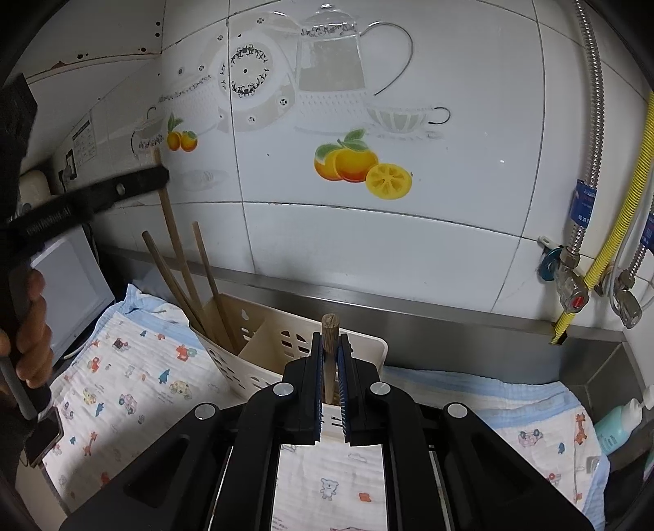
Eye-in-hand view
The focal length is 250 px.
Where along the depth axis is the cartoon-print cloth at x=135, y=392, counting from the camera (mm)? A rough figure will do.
Approximately 294 mm
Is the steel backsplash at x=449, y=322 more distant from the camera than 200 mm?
Yes
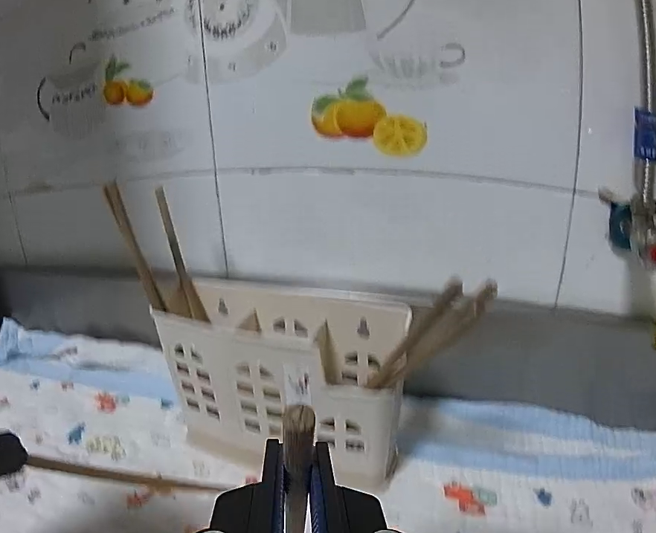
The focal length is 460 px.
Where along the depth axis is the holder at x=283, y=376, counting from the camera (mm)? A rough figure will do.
Approximately 310 mm
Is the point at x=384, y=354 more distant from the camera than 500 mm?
No
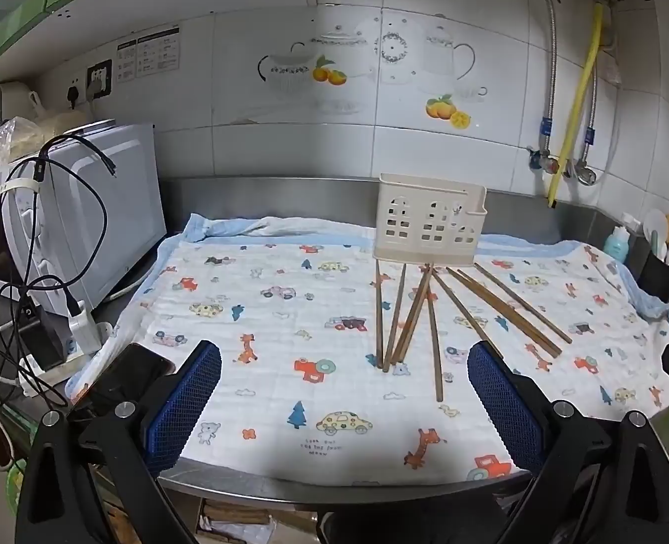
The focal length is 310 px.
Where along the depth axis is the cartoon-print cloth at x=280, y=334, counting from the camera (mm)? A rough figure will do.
Approximately 378 mm
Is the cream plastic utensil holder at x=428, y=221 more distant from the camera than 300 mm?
Yes
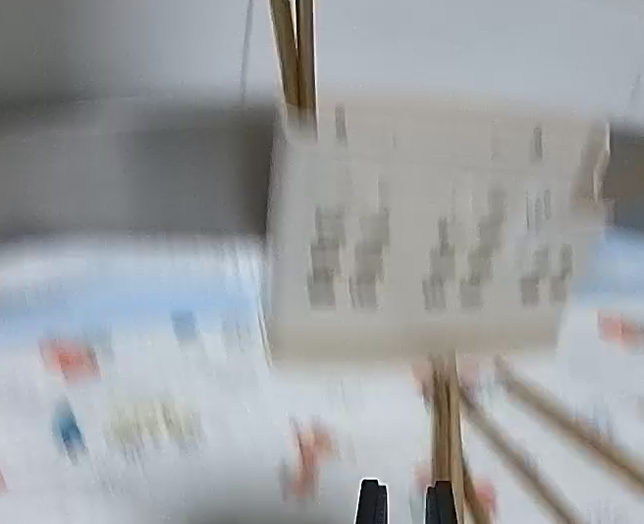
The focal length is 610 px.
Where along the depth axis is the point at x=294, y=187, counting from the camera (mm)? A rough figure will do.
Approximately 284 mm
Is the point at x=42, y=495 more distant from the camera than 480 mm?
No
